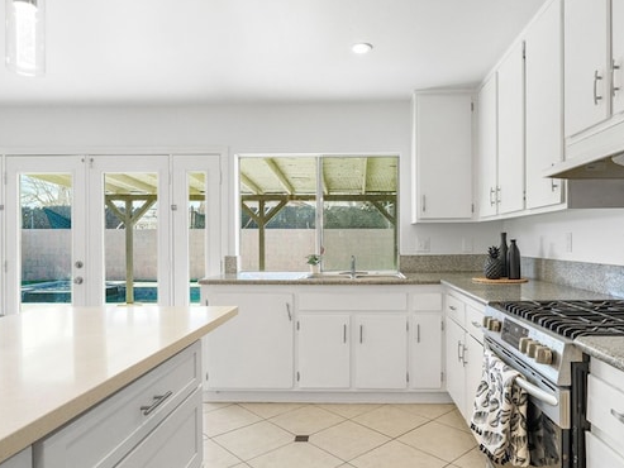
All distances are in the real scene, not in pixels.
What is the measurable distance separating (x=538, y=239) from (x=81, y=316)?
2.80 metres

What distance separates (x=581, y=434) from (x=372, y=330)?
195 cm

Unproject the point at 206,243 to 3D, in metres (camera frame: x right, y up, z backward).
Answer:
(-0.93, -0.09, -3.83)

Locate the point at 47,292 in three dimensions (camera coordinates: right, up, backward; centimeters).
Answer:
(-236, -53, -395)

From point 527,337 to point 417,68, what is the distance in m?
2.10

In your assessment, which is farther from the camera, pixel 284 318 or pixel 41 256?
pixel 41 256

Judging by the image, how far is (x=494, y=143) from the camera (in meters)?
2.77

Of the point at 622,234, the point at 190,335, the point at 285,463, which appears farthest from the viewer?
the point at 285,463

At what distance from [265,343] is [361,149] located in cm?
184

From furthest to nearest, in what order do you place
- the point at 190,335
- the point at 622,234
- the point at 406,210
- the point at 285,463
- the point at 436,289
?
the point at 406,210 → the point at 436,289 → the point at 285,463 → the point at 622,234 → the point at 190,335

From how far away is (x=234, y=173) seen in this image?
3.80m

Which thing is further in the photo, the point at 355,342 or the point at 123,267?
the point at 123,267

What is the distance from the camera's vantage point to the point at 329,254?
12.4 ft

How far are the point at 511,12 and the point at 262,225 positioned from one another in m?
2.56

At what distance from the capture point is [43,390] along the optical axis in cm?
83

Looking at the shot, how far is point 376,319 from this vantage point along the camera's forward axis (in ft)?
10.1

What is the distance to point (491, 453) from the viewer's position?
4.91 feet

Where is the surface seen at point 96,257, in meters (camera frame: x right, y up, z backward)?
(-1.91, -0.21, -3.90)

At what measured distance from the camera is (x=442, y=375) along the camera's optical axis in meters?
3.01

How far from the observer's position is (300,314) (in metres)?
3.18

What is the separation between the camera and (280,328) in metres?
3.20

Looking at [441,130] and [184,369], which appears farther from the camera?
[441,130]

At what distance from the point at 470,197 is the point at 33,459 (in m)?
3.11
